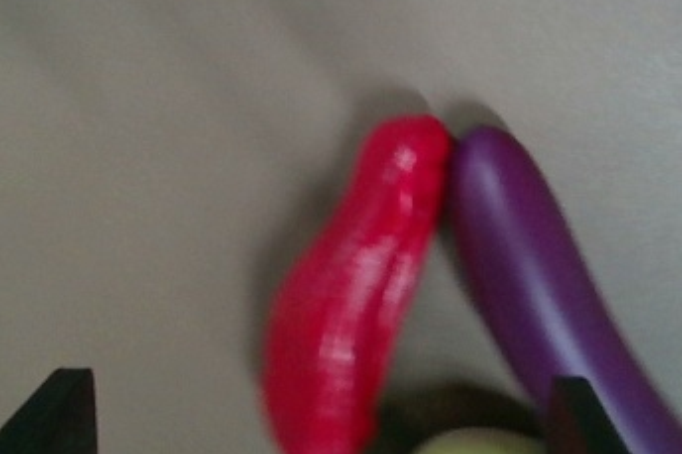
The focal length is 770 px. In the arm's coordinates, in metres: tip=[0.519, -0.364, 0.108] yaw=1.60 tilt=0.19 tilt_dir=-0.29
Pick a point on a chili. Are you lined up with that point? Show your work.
Chili: pixel (353, 282)
Going straight down, the gripper lands at: (354, 255)
Gap right in the image ≈ 0.000 m
Gap up in the image ≈ -0.009 m
Image right, in the arm's axes = (cos(yaw), sin(yaw)) = (cos(1.60), sin(1.60)) = (-0.029, 1.000)
Image up, in the arm's axes = (-sin(yaw), cos(yaw)) = (-1.000, -0.029)
Move = gap right * image right + gap up * image up = 0.000 * (-0.029, 1.000) + (-0.009) * (-1.000, -0.029) = (0.009, 0.000) m
New position = tip + move = (0.519, -0.364) + (0.009, 0.000) = (0.528, -0.364) m
Distance to move = sqrt(0.009^2 + 0.000^2) = 0.009 m
Lined up (within 0.02 m)? 0.009 < 0.02, so yes
